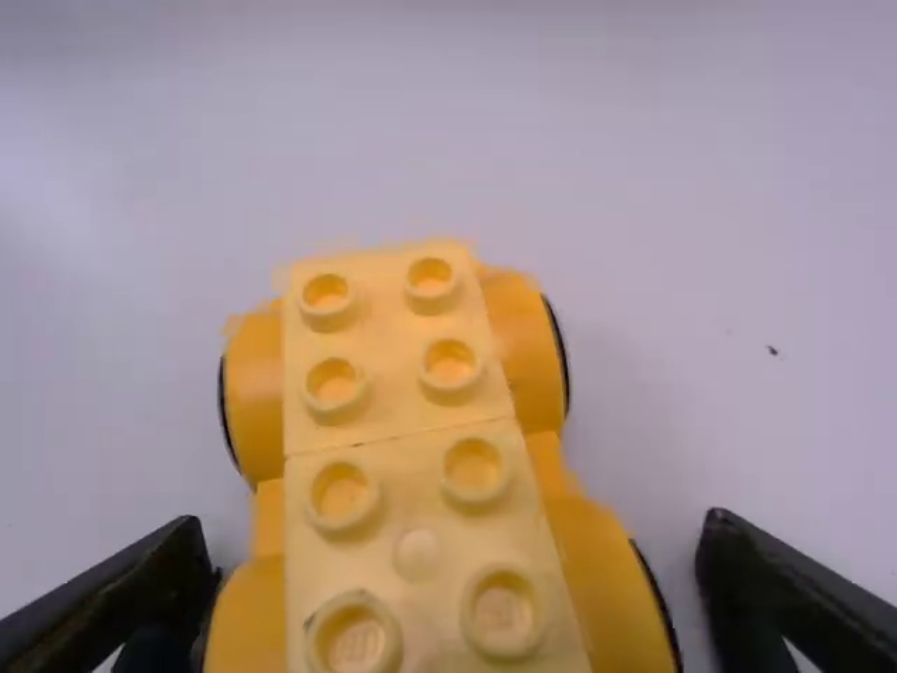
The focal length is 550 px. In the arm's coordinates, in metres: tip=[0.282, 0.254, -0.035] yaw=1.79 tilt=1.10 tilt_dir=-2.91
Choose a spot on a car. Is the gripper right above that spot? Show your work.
Car: pixel (401, 463)
Spot straight below the gripper: (454, 544)
Error right in the image: about -0.006 m
Error up in the image: about 0.001 m
Image right, in the arm's axes = (cos(yaw), sin(yaw)) = (cos(1.79), sin(1.79)) = (-0.217, 0.976)
Image up, in the arm's axes = (-sin(yaw), cos(yaw)) = (-0.976, -0.217)
Move = error right * image right + error up * image up = -0.006 * (-0.217, 0.976) + 0.001 * (-0.976, -0.217) = (0.000, -0.006) m
New position = tip + move = (0.282, 0.254) + (0.000, -0.006) = (0.282, 0.248) m
Distance to move = sqrt(0.000^2 + (-0.006)^2) = 0.006 m
Lined up (within 0.02 m)? 0.006 < 0.02, so yes
